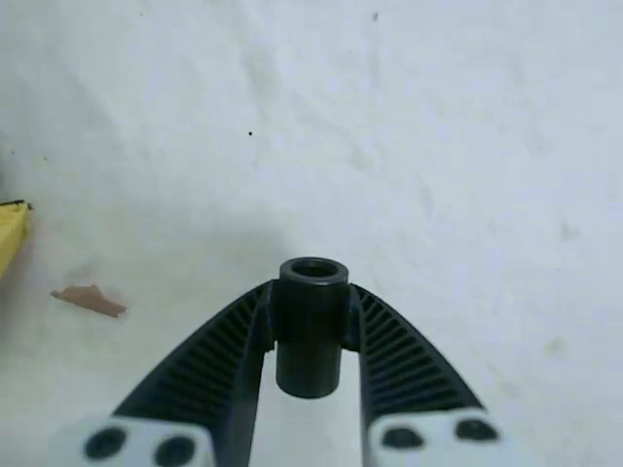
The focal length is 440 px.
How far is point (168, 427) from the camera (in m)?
0.076
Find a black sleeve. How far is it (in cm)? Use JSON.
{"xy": [311, 331], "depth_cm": 12.1}
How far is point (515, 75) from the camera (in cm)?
15.3
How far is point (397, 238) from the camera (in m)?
0.163
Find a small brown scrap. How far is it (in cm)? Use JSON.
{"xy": [88, 301], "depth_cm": 15.8}
